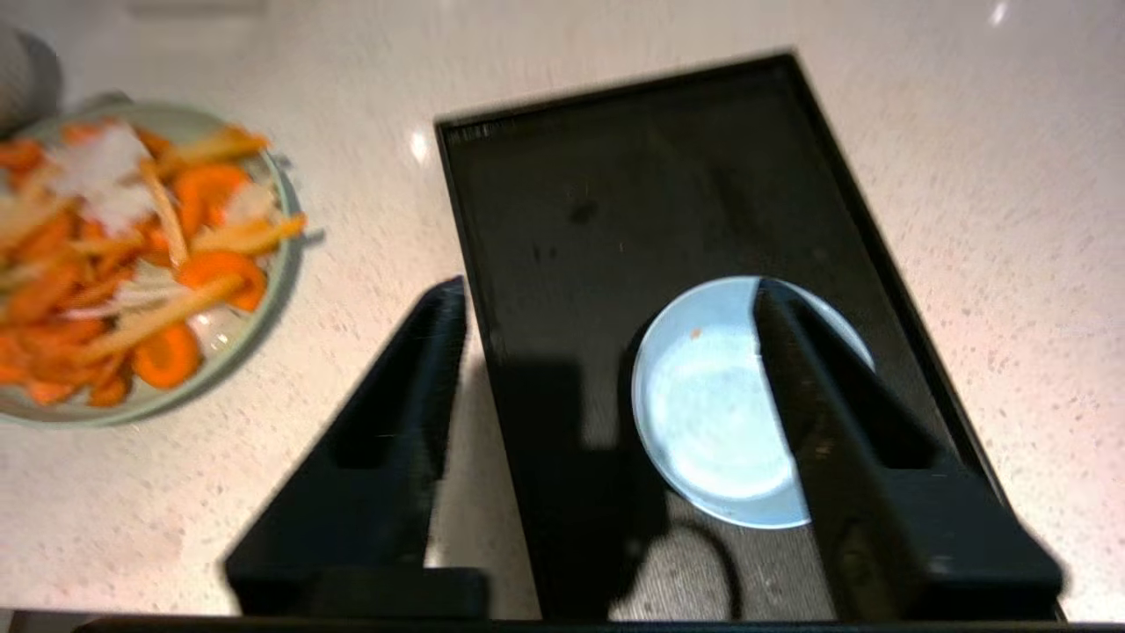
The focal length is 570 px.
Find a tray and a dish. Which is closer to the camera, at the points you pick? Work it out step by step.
Tray: at (638, 190), depth ≈ 34.8 cm
Dish: at (708, 427), depth ≈ 30.8 cm
Compare the depths: 30.8 < 34.8
Answer: dish
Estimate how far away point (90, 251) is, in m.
0.292
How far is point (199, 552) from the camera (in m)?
0.291
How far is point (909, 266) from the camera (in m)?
0.351
